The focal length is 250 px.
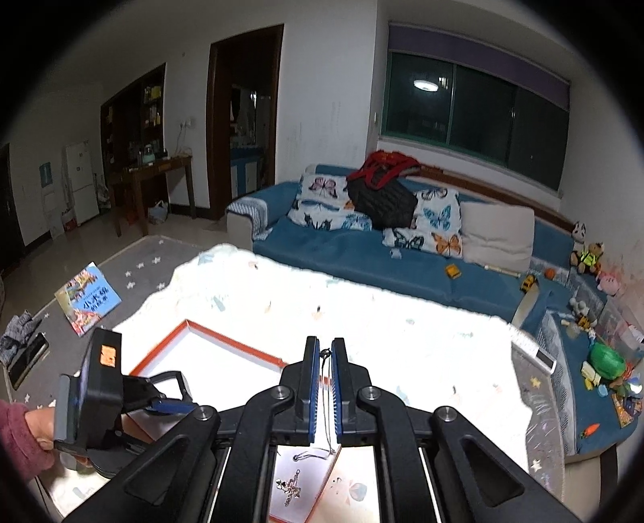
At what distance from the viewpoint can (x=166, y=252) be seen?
58.4 cm

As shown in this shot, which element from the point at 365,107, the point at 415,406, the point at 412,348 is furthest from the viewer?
the point at 365,107

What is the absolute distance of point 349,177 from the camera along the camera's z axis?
1.59m

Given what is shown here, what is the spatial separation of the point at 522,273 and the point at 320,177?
1.57 meters

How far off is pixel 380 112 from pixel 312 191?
1.11 metres

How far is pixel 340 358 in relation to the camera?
95 millimetres

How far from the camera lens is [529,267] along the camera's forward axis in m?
1.27

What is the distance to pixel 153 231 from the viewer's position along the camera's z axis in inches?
86.19

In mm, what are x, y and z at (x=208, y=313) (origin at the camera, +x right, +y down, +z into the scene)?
(-197, 62, 393)

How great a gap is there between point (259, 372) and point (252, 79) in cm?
402.5

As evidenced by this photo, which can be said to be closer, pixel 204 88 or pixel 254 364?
pixel 254 364

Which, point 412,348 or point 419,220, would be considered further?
point 419,220

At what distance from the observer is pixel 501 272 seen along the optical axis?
1.24 metres

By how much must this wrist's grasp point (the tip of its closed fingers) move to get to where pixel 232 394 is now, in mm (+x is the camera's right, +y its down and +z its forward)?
(-112, 108, 138)

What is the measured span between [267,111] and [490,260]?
3505 mm

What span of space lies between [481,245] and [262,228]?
1371mm

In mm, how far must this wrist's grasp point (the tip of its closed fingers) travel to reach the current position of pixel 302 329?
254

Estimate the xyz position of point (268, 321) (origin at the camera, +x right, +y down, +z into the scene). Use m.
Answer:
(-0.088, 0.071, 0.387)

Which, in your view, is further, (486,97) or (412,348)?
(486,97)

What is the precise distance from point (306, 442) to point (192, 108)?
288.7cm

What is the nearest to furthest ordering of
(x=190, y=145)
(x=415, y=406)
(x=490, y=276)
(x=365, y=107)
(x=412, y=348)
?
1. (x=415, y=406)
2. (x=412, y=348)
3. (x=490, y=276)
4. (x=365, y=107)
5. (x=190, y=145)

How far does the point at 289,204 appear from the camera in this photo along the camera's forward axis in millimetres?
1646

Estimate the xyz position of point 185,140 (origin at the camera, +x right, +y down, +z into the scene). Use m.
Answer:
(-1.503, -1.497, 2.095)

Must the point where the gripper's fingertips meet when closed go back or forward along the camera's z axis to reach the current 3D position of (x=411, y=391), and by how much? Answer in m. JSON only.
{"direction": "forward", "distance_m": 0.155}

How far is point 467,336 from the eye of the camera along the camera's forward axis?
14.51 inches

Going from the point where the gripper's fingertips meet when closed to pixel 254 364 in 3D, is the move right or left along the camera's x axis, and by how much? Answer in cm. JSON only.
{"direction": "left", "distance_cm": 9.3}

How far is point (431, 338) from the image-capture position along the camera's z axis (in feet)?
1.20
